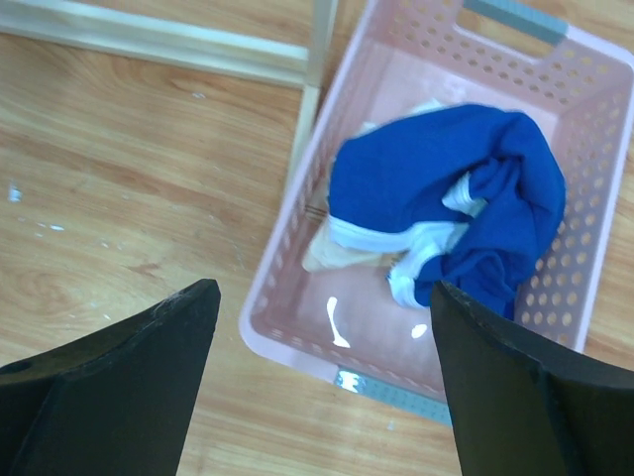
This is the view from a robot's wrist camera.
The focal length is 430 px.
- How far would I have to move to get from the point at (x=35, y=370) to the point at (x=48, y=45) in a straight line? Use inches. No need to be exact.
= 15
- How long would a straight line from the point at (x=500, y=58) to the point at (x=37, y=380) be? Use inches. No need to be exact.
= 15
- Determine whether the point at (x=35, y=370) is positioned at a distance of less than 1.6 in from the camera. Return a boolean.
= False
